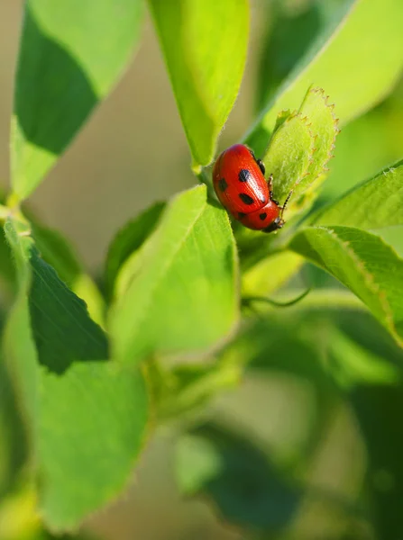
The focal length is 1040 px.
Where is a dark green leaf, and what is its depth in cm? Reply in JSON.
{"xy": [70, 392], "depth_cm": 7.1}
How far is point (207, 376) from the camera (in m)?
0.096
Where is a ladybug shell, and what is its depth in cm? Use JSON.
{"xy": [240, 183], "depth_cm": 7.6}
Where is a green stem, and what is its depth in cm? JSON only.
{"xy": [314, 300], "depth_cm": 8.5}
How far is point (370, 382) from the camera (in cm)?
10.4
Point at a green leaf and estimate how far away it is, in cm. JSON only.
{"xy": [178, 284], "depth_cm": 6.1}
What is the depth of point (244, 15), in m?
0.061
